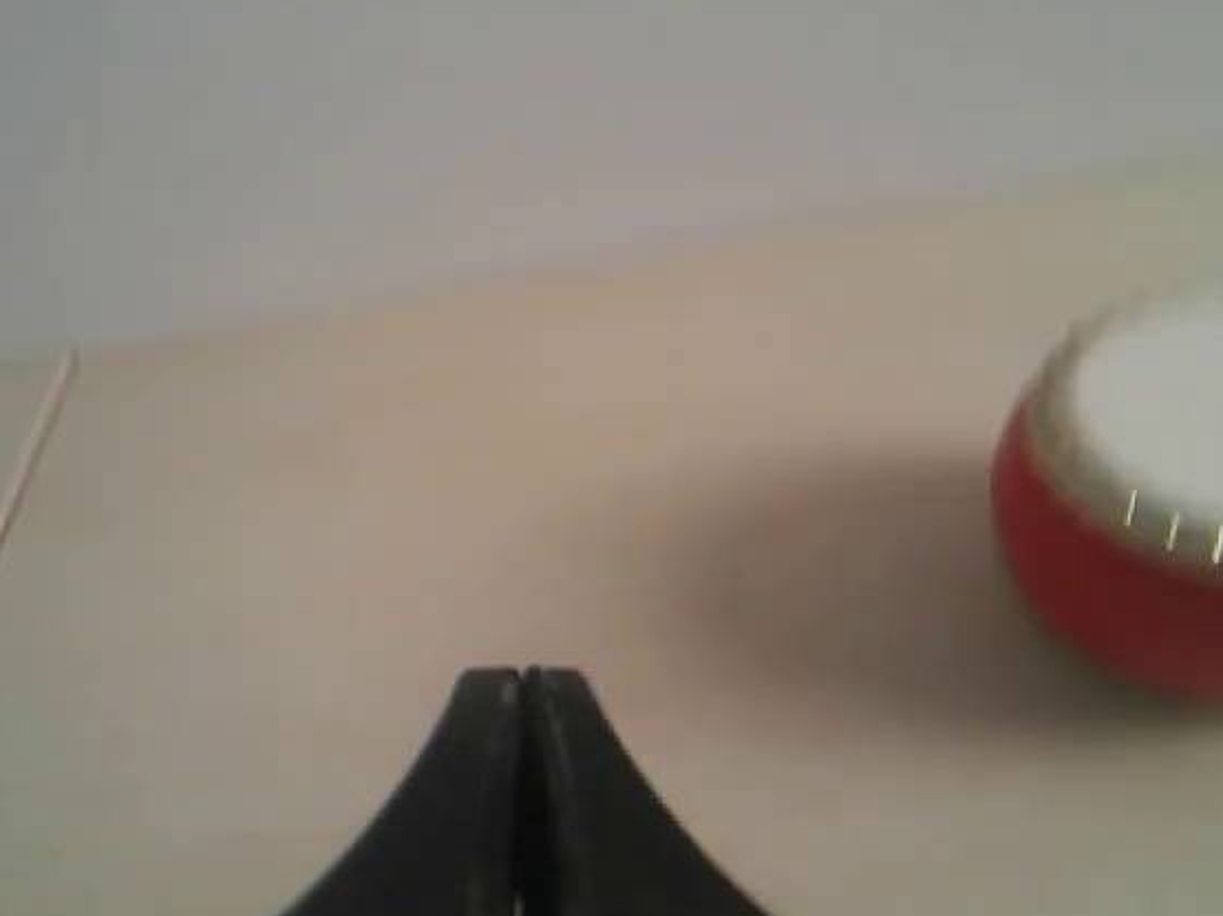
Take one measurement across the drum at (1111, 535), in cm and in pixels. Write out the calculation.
Physical size ~ 12.1 cm
Opposite edges: (1111, 312), (1111, 669)
Apparent size = 669 - 312 = 357 px
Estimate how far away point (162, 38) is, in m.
0.509
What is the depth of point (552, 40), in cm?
49.9
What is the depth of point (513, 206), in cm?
57.5
